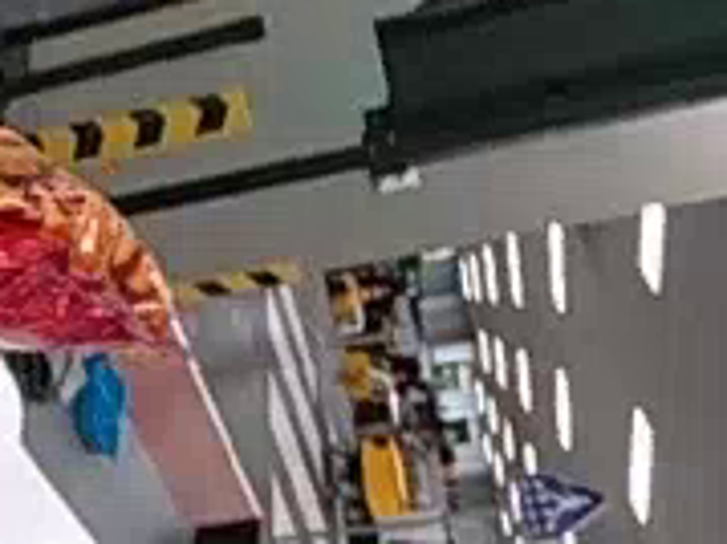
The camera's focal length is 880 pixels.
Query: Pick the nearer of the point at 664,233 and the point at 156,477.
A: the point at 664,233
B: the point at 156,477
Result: B: the point at 156,477
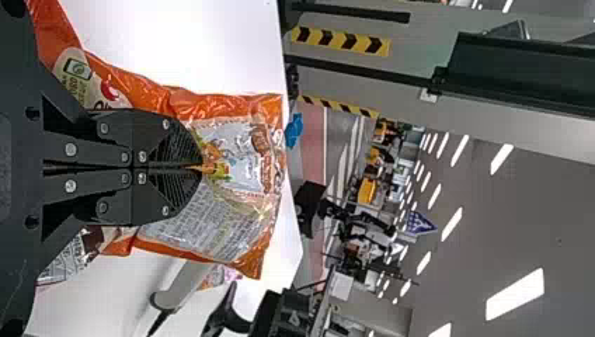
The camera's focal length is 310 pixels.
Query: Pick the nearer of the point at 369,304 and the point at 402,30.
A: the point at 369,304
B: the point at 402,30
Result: B: the point at 402,30
